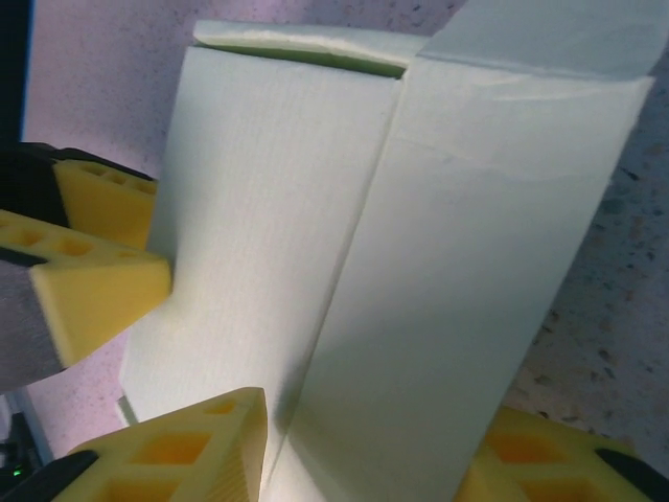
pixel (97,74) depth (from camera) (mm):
327
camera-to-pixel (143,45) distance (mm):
266
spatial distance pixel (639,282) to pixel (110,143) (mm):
330
